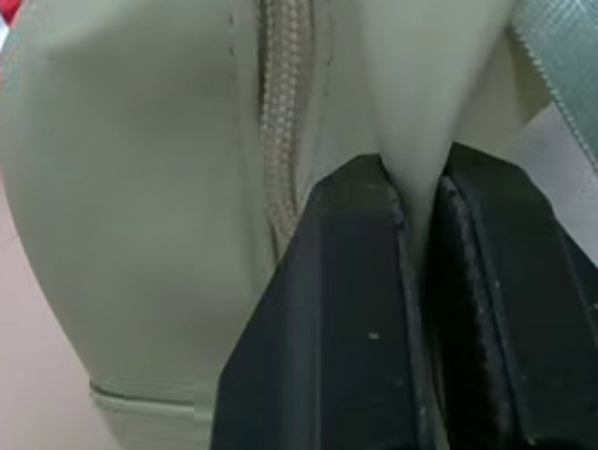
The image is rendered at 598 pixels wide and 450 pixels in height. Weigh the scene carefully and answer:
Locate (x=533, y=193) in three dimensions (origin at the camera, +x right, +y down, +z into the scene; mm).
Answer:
(22, -3, 79)

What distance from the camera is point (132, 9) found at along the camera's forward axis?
0.112m

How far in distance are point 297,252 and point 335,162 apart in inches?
1.50

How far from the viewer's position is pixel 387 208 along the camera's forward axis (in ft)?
0.254

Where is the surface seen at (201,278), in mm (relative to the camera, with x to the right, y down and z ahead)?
(-14, 8, 131)

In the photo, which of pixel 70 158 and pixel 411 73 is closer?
pixel 411 73

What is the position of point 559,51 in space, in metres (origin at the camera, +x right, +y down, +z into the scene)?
(0.031, -0.021, 0.101)

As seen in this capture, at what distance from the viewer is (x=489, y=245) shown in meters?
0.072

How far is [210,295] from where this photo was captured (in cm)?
13.2

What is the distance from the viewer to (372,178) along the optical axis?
87 mm

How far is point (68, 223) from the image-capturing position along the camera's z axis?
0.133 m

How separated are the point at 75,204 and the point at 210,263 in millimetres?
22

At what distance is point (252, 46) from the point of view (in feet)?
0.357

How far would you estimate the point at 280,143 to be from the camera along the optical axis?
0.114 m

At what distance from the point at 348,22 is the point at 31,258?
6.9cm

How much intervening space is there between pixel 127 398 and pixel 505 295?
0.098 meters

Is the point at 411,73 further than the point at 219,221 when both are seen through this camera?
No

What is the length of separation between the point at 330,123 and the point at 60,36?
4.0 centimetres

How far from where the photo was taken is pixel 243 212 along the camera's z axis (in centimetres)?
12.2

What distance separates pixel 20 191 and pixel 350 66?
5.8 cm
